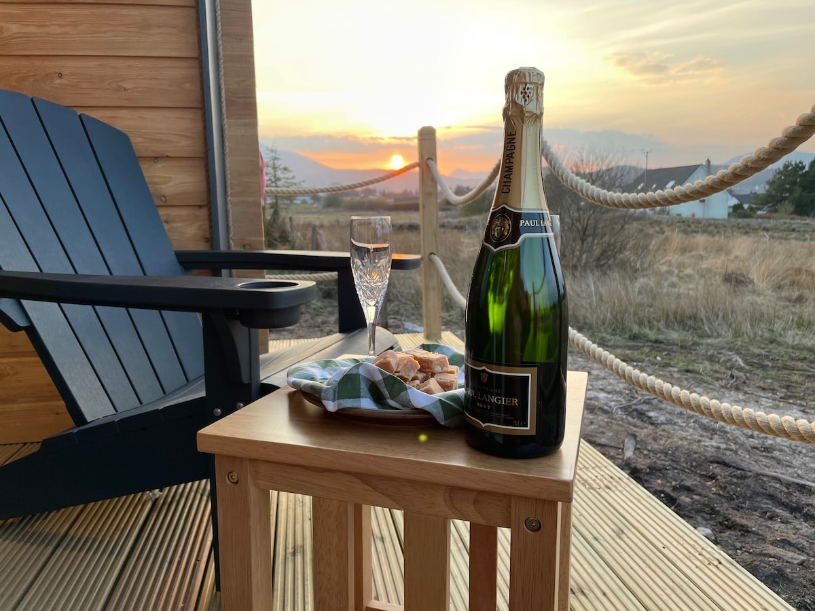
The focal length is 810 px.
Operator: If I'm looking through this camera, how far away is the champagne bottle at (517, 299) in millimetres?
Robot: 708
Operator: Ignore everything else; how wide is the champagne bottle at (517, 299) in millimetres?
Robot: 85
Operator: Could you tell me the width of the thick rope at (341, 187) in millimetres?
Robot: 23
